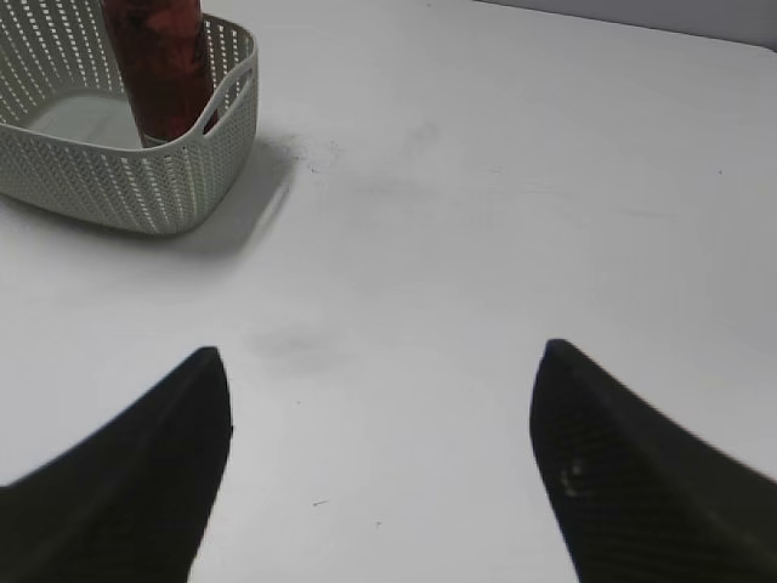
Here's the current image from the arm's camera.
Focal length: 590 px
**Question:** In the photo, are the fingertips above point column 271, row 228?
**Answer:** no

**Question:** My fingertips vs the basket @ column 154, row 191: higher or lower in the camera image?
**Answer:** lower

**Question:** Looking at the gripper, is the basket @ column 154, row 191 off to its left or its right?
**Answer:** left

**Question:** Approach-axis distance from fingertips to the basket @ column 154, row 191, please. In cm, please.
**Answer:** 24.8 cm

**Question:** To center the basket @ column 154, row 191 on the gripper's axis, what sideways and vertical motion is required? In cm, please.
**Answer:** 13.3 cm to the left, 3.2 cm down

